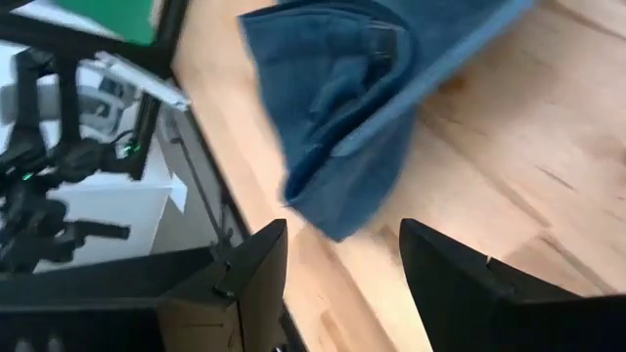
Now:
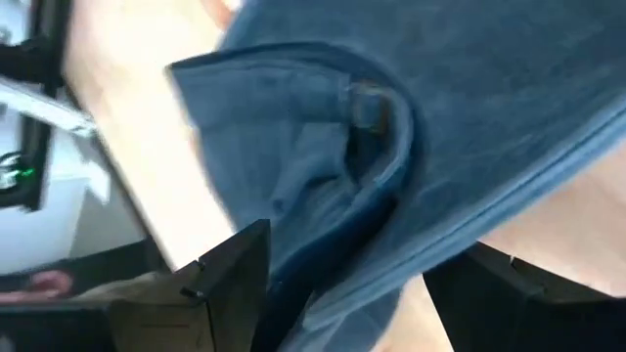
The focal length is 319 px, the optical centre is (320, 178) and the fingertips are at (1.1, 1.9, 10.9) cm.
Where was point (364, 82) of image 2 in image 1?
[379, 22]
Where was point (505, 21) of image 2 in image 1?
out of view
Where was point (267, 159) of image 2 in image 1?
[308, 85]
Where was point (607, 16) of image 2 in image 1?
out of view
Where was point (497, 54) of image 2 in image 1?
out of view
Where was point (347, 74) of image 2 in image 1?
[368, 16]
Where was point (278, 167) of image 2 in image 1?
[315, 91]
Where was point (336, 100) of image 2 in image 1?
[360, 36]
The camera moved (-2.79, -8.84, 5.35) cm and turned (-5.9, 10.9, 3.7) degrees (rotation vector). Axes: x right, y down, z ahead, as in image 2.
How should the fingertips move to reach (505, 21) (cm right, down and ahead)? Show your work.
In image 1: out of view, so can't triangulate
Estimated depth ≈ 12.0 cm
Right of the camera = (x − centre x) × depth / focal length = (505 − 320) × 12.0 / 319 = 7.0 cm
Down from the camera = (y − centre y) × depth / focal length = (21 − 178) × 12.0 / 319 = -5.9 cm
Offset = (right, down, depth) − fingertips = (7.0, -5.9, 12.0) − (1.1, 1.9, 10.9) = (5.9, -7.8, 1.1) cm
Between the fingers? no
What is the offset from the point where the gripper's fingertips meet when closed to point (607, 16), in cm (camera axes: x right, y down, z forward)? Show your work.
In image 1: out of view, so can't triangulate
Estimated depth ≈ 10.4 cm
Right of the camera = (x − centre x) × depth / focal length = (607 − 320) × 10.4 / 319 = 9.4 cm
Down from the camera = (y − centre y) × depth / focal length = (16 − 178) × 10.4 / 319 = -5.3 cm
Offset = (right, down, depth) − fingertips = (9.4, -5.3, 10.4) − (1.1, 1.9, 10.9) = (8.3, -7.2, -0.5) cm
Between the fingers? no
